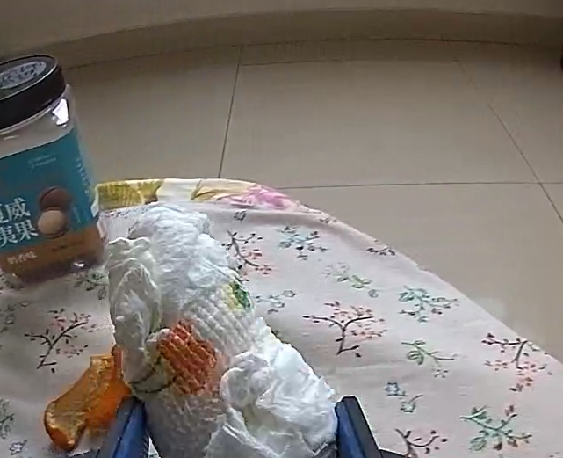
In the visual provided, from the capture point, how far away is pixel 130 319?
0.11m

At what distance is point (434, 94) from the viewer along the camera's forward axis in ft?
3.97

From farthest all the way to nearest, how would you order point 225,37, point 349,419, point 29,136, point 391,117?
point 225,37
point 391,117
point 29,136
point 349,419

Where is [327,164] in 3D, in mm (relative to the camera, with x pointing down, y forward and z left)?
(-120, 1007, -85)

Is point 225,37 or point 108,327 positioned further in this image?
point 225,37

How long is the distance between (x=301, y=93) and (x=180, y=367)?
3.925 feet

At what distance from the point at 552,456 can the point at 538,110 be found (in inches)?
42.00

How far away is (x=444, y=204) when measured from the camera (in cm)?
88.9

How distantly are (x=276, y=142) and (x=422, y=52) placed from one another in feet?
2.02

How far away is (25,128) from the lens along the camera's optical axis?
33.5 cm

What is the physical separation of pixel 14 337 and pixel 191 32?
133.7 cm

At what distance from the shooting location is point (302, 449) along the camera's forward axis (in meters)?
0.10

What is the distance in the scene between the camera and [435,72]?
4.303 ft

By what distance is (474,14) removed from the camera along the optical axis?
1.45 meters

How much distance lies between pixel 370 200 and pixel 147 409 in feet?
2.71

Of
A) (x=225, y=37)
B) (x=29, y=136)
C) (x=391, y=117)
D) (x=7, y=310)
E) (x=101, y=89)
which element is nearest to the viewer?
(x=29, y=136)

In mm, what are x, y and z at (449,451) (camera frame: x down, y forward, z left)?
(121, 274, -95)

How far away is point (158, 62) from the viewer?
1.49 meters

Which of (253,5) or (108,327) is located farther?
(253,5)

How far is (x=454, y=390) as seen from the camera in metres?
0.30

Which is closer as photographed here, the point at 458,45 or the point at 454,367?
the point at 454,367

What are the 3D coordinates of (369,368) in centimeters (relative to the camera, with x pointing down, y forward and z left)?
(8.4, 32.1, -5.4)

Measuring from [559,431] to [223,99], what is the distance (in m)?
1.11
